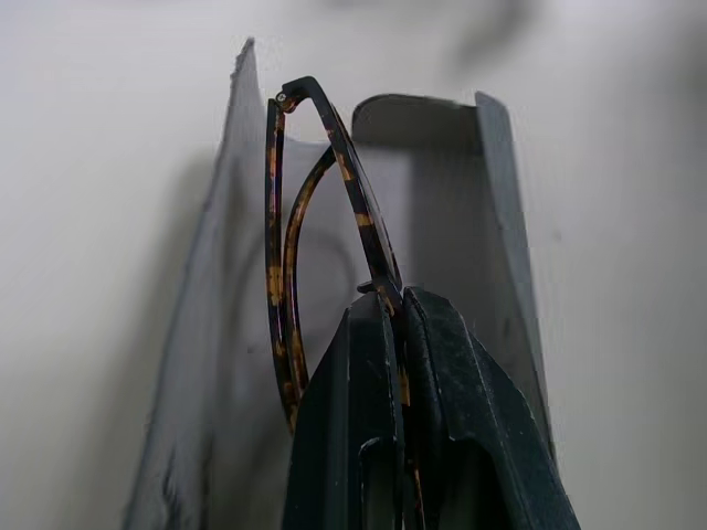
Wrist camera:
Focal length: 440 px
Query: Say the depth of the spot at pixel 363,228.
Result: 10.1 centimeters from the camera.
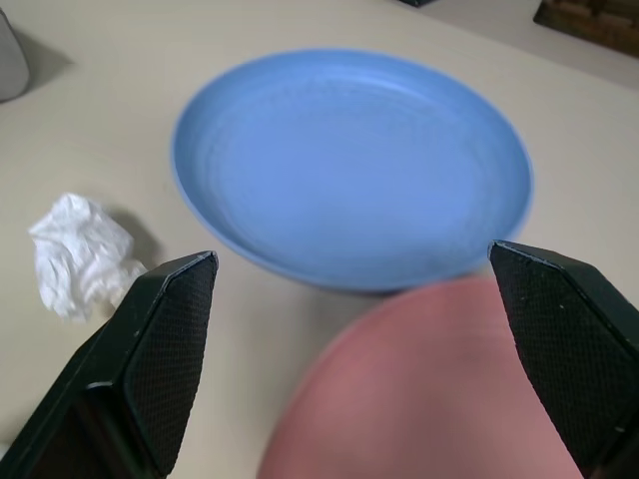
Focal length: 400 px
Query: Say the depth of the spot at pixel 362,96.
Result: 29.1 centimeters from the camera.
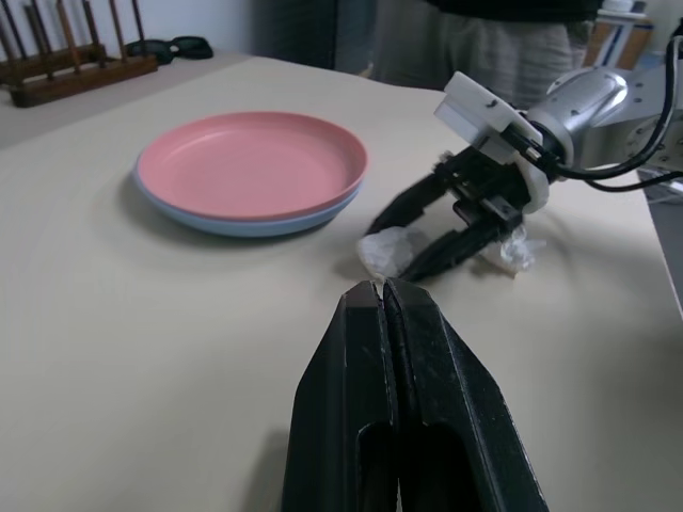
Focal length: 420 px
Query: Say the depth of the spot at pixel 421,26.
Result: 82.9 centimeters from the camera.
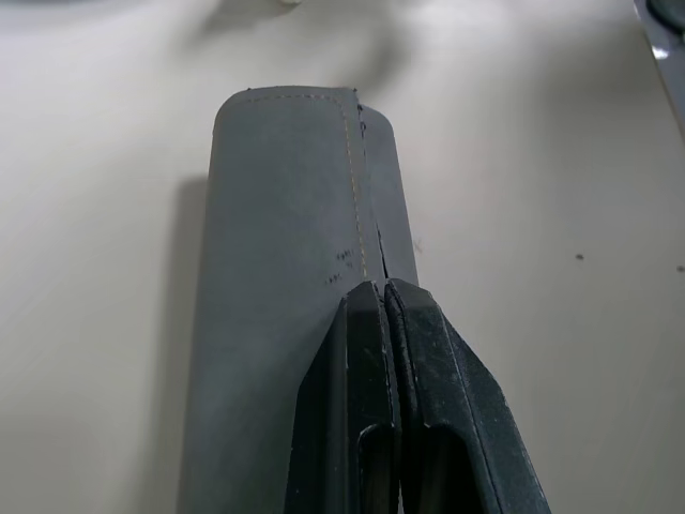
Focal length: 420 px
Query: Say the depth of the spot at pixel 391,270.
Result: 11.0 centimeters from the camera.
